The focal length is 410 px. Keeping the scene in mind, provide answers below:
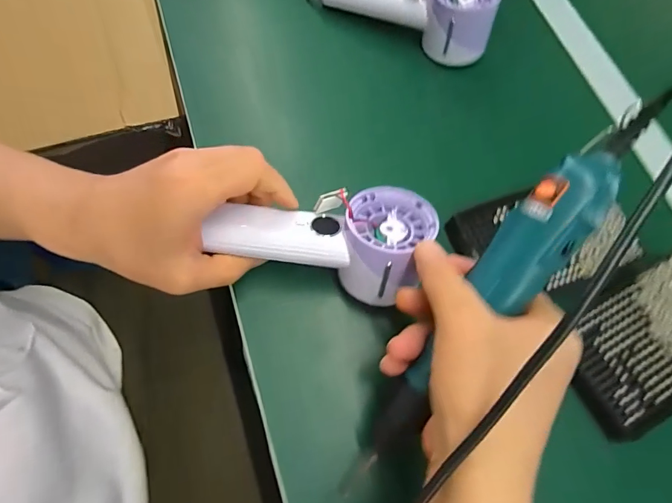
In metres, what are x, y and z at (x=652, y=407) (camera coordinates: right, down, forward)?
(0.227, 0.112, 0.299)

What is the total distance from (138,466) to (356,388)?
0.217 meters

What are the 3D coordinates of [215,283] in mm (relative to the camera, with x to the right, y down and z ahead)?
(-84, 22, 282)

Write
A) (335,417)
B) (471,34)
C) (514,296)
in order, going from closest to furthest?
(514,296) → (335,417) → (471,34)

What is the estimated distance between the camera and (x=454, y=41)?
38.9 centimetres

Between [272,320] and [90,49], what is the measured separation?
0.426 m

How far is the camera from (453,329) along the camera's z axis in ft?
0.683

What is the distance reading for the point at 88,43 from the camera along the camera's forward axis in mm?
486

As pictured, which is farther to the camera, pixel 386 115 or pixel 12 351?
pixel 386 115

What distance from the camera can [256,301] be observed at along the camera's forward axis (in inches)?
12.52

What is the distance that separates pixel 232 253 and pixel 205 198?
5.2 cm

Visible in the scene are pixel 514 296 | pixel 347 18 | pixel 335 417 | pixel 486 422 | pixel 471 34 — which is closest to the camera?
pixel 486 422

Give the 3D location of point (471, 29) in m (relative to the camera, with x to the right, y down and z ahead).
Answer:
(0.125, -0.205, 0.382)

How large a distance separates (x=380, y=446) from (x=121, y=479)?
22.6 cm

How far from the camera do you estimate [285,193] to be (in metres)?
0.284

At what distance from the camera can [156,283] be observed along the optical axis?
0.867ft

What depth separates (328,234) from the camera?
28.2cm

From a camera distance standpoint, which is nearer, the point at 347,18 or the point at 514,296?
the point at 514,296

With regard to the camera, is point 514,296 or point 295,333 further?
point 295,333

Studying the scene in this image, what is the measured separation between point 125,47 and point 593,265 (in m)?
0.559

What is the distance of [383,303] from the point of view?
29.6 centimetres

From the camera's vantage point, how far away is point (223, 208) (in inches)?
11.68

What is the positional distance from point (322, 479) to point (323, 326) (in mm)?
108
